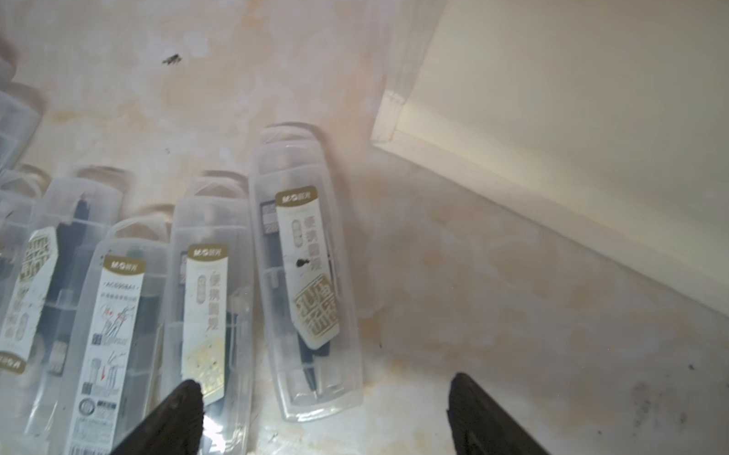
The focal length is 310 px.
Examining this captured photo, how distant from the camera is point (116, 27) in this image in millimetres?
189

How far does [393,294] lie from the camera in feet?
0.54

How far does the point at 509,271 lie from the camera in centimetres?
16.7

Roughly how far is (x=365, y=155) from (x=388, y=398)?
0.12m

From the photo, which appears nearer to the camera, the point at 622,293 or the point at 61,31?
the point at 622,293

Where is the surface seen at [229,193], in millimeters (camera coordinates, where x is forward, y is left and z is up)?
(171, 80, 19)

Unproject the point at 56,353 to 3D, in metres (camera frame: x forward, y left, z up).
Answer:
(0.144, 0.164, -0.063)

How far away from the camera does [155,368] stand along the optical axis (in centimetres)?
15.4

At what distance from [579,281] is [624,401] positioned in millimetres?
52

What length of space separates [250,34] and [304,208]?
0.12m

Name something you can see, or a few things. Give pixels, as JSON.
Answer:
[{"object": "bag", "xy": [587, 124]}]

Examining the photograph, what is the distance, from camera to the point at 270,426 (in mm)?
156

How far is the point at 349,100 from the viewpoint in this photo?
18.0 centimetres

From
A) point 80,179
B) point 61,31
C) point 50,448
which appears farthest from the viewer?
point 61,31

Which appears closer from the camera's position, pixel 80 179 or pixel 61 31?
pixel 80 179

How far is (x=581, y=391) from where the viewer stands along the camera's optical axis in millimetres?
159

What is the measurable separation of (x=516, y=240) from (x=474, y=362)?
0.06m

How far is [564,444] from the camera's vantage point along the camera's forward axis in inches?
6.13
